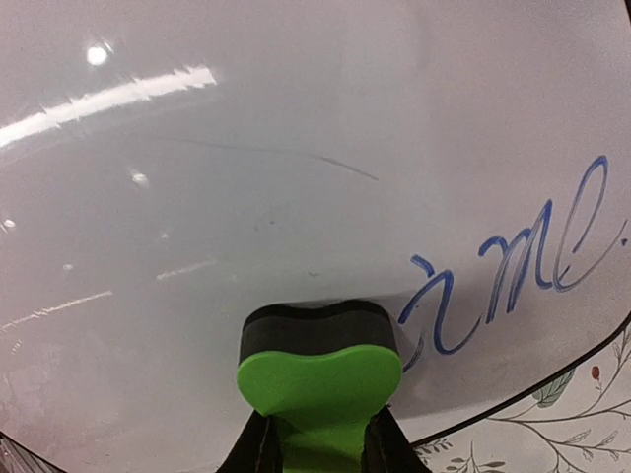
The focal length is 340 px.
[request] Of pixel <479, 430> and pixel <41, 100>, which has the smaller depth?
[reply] Pixel <41, 100>
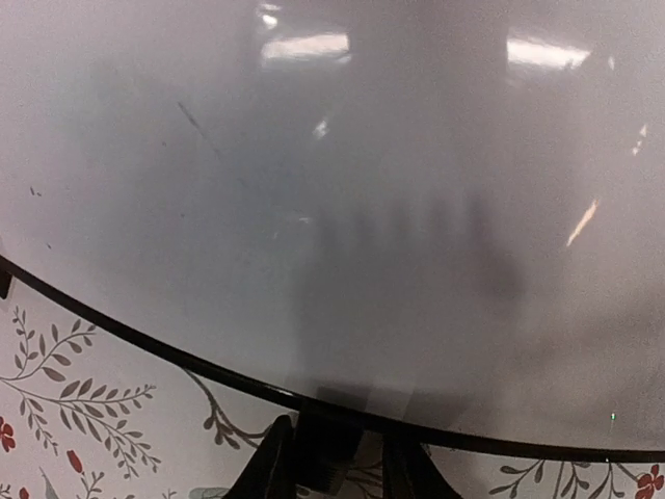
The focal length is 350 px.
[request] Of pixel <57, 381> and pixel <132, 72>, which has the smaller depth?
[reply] Pixel <57, 381>
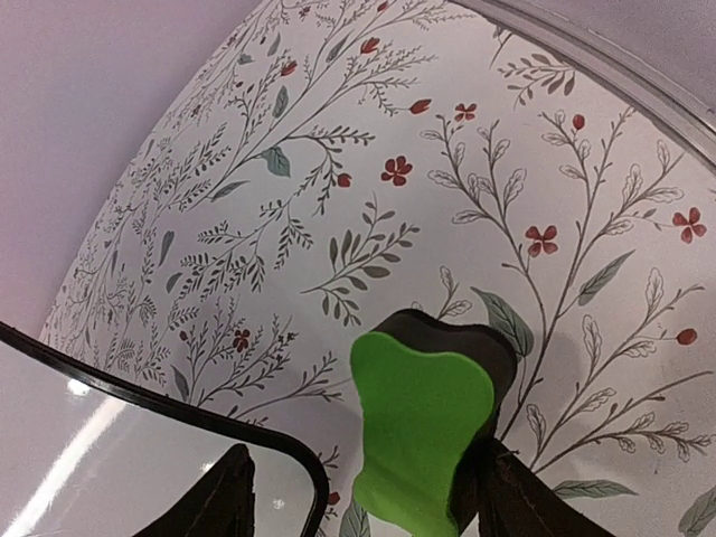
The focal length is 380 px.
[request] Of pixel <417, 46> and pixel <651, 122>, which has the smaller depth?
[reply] Pixel <651, 122>
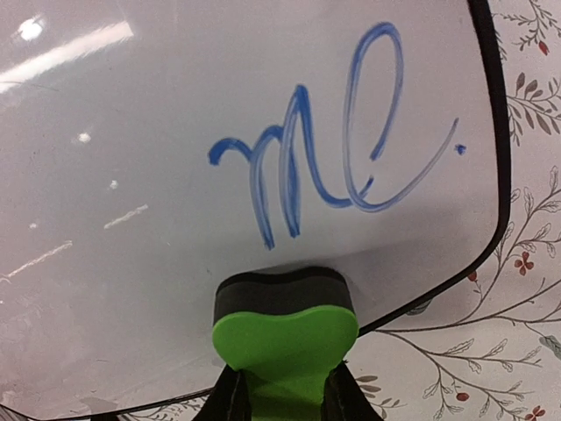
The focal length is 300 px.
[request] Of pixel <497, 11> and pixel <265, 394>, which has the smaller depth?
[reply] Pixel <265, 394>
